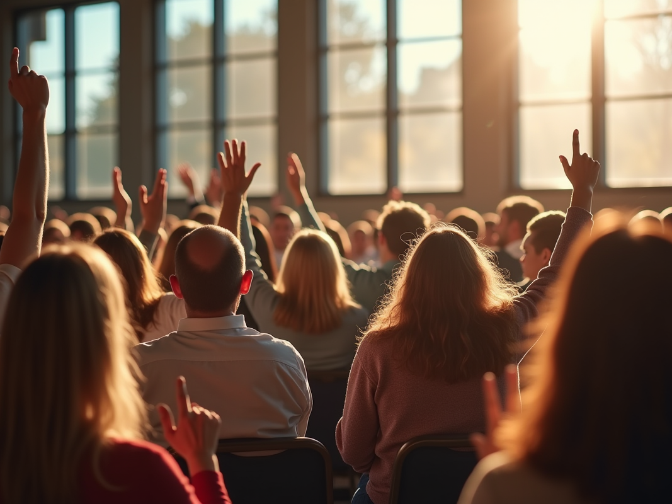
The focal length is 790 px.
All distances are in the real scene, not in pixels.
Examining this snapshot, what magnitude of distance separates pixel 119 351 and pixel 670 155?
10.6 meters

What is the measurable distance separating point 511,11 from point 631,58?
1797 millimetres

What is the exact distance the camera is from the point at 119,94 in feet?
45.7

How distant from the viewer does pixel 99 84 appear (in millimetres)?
14335

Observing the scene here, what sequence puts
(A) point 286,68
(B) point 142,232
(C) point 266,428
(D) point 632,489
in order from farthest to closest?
(A) point 286,68 → (B) point 142,232 → (C) point 266,428 → (D) point 632,489

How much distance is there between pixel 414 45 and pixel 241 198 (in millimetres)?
9574

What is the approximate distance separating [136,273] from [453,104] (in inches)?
380

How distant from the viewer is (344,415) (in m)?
2.27

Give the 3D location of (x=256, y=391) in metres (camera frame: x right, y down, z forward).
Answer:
(-0.21, 0.37, 2.06)

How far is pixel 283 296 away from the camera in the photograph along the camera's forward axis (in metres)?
3.51

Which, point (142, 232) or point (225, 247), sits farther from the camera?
point (142, 232)

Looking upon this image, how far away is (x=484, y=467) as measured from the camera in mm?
1062

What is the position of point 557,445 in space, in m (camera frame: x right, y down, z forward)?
(0.29, 0.25, 1.03)

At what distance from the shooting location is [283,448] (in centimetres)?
192

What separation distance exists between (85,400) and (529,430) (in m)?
0.66

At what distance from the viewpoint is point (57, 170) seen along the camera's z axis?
1472cm

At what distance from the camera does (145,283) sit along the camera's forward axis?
296 cm

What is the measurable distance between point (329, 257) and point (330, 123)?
9.49 meters

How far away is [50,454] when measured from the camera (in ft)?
3.80

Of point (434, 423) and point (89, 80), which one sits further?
point (89, 80)

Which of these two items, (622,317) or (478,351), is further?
(478,351)

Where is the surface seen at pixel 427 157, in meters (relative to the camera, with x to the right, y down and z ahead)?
(1.40, -1.46, 12.10)

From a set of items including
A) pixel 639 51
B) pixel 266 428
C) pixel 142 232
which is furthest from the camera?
pixel 639 51
